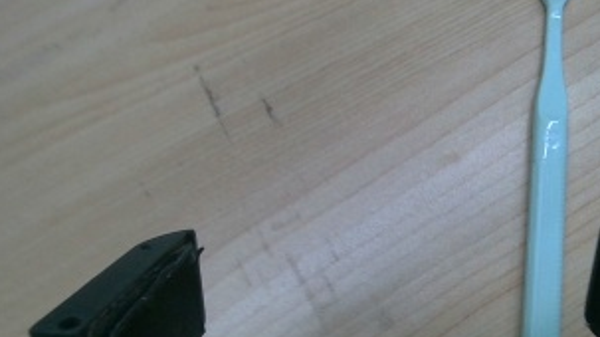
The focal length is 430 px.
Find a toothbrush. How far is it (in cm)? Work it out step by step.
Location: (547, 177)
Endpoints: (532, 192), (563, 193)
Size in the image = √((563 - 532)² + (193 - 192)²) = 31 px
Physical size ≈ 1.1 cm
Depth = focal length · physical size / size in the image = 430 · 1.1 / 31 = 15.3 cm
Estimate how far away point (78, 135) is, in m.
0.195
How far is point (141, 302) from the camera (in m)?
0.069
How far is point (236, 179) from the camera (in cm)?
18.1
